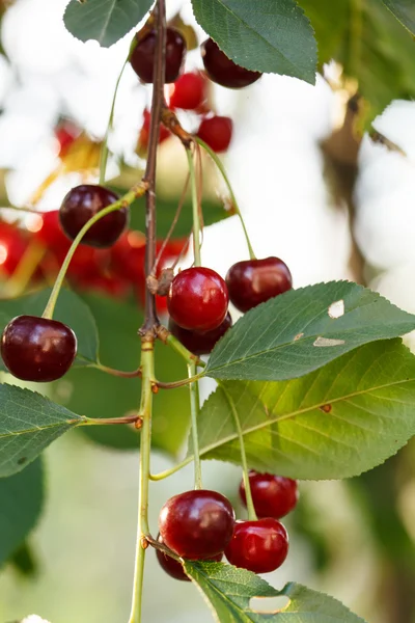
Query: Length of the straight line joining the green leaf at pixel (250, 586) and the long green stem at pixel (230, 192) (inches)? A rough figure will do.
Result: I get 5 in.
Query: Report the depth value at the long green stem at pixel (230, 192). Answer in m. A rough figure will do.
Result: About 0.36 m from the camera.
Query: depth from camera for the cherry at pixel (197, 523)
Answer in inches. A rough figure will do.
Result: It's 11 in away.
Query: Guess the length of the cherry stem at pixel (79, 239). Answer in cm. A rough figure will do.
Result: It's 5 cm long.
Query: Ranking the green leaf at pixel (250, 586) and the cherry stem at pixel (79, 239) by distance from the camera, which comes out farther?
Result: The cherry stem, I'd say.
